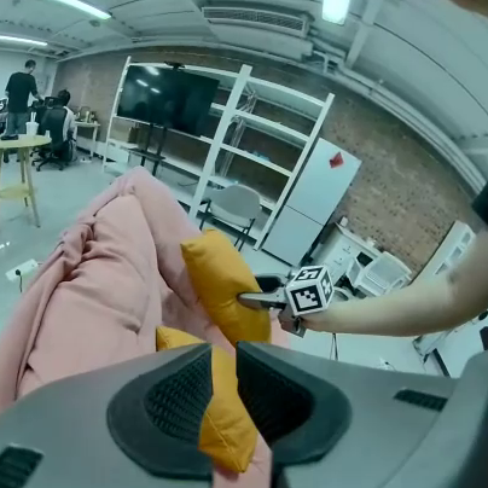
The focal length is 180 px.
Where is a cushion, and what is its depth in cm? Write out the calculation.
Location: (219, 273)
Endpoints: (202, 302), (254, 277)
Apparent size = sqrt((254 - 202)^2 + (302 - 277)^2) = 58 px
Actual size: about 13.7 cm
Distance from the camera = focal length * actual size / apparent size = 180 * 13.7 / 58 = 42.5 cm
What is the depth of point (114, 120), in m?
2.288
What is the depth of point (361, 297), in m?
1.971
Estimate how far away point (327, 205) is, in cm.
179.3
